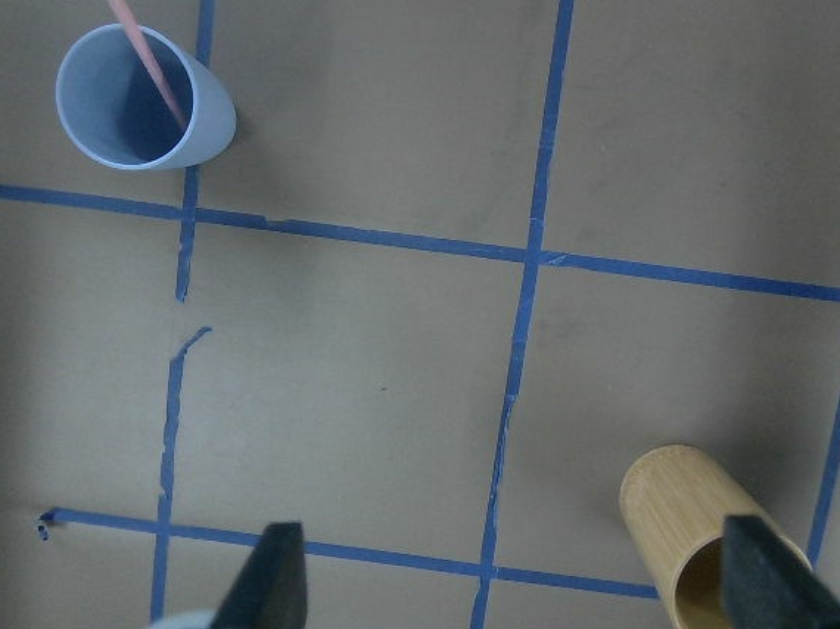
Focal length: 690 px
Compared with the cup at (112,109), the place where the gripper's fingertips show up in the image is lower.
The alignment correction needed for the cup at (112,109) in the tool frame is 23 cm to the left and 14 cm up.
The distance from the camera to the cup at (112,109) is 42 cm.
